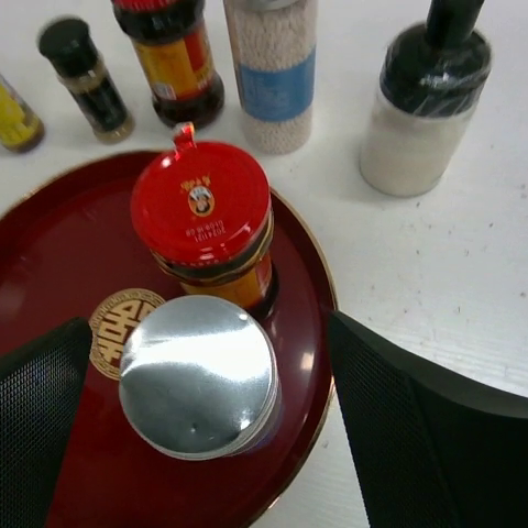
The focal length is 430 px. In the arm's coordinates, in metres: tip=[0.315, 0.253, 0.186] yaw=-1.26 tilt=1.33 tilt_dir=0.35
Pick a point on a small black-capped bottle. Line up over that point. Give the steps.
Small black-capped bottle: at (67, 44)
Where the gripper would land: (213, 333)
Offset right in the image: about -0.114 m
Offset up in the image: about 0.236 m
Image right, in the arm's axes = (cos(yaw), sin(yaw)) = (cos(-1.26), sin(-1.26)) = (0.306, -0.952)
Image up, in the arm's axes = (-sin(yaw), cos(yaw)) = (0.952, 0.306)
Move = offset right * image right + offset up * image up = -0.114 * (0.306, -0.952) + 0.236 * (0.952, 0.306) = (0.190, 0.181) m
New position = tip + move = (0.315, 0.253) + (0.190, 0.181) = (0.505, 0.434) m
Length of the move = sqrt(0.190^2 + 0.181^2) = 0.262 m
Lined up to begin with (within 0.02 m)? 0.262 >= 0.02, so no
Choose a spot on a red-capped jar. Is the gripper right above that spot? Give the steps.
Red-capped jar: at (201, 198)
Where the gripper would land: (213, 333)
Offset right in the image: about -0.007 m
Offset up in the image: about 0.067 m
Image right, in the arm's axes = (cos(yaw), sin(yaw)) = (cos(-1.26), sin(-1.26)) = (0.306, -0.952)
Image up, in the arm's axes = (-sin(yaw), cos(yaw)) = (0.952, 0.306)
Move = offset right * image right + offset up * image up = -0.007 * (0.306, -0.952) + 0.067 * (0.952, 0.306) = (0.062, 0.027) m
New position = tip + move = (0.315, 0.253) + (0.062, 0.027) = (0.377, 0.280) m
Length of the move = sqrt(0.062^2 + 0.027^2) = 0.068 m
Lined up (within 0.02 m)? 0.068 >= 0.02, so no
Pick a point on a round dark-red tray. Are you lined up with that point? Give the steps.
Round dark-red tray: at (64, 250)
Where the gripper would land: (213, 333)
Offset right in the image: about -0.156 m
Offset up in the image: about 0.126 m
Image right, in the arm's axes = (cos(yaw), sin(yaw)) = (cos(-1.26), sin(-1.26)) = (0.306, -0.952)
Image up, in the arm's axes = (-sin(yaw), cos(yaw)) = (0.952, 0.306)
Move = offset right * image right + offset up * image up = -0.156 * (0.306, -0.952) + 0.126 * (0.952, 0.306) = (0.072, 0.187) m
New position = tip + move = (0.315, 0.253) + (0.072, 0.187) = (0.387, 0.440) m
Length of the move = sqrt(0.072^2 + 0.187^2) = 0.200 m
Lined up (within 0.02 m)? 0.200 >= 0.02, so no
